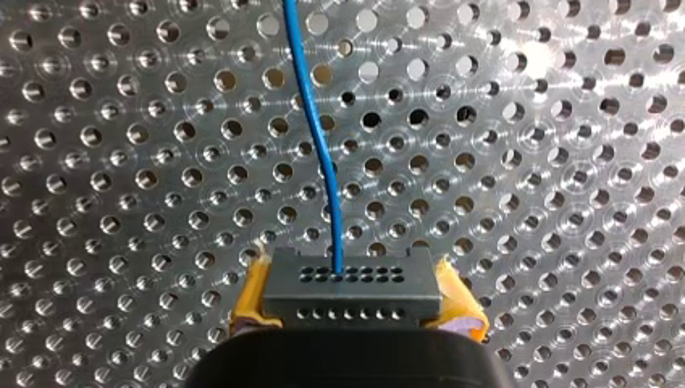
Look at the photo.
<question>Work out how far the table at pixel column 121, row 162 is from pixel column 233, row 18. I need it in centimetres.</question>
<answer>7.9 centimetres.</answer>
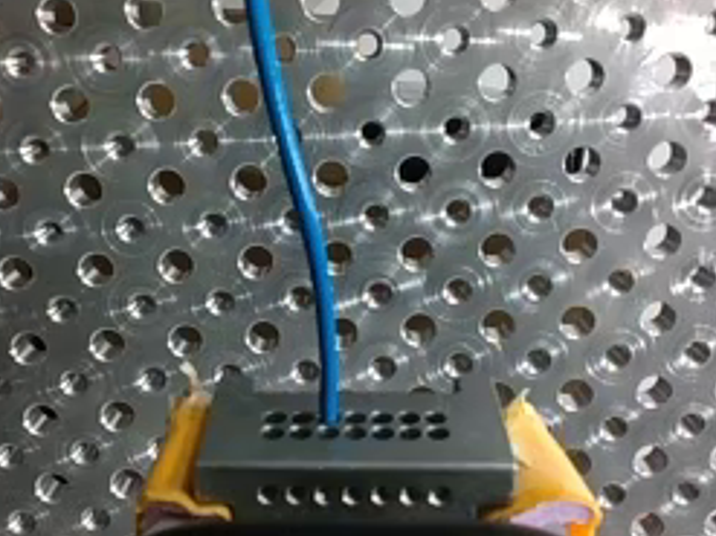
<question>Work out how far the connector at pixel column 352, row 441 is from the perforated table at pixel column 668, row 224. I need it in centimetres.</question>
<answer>13.2 centimetres.</answer>
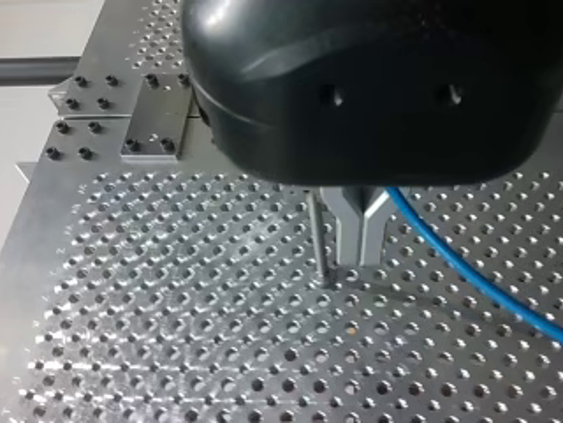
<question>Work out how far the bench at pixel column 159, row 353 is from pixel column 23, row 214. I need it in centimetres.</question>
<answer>17.8 centimetres.</answer>
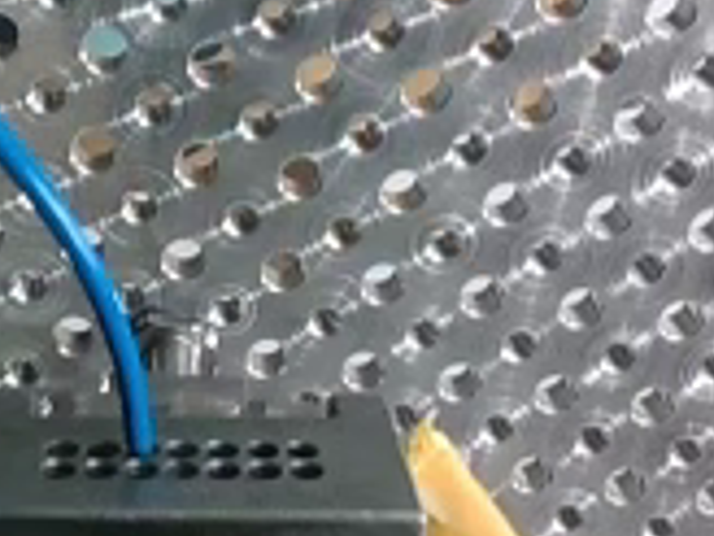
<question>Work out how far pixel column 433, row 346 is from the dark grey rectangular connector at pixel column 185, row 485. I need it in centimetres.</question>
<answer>15.4 centimetres.</answer>
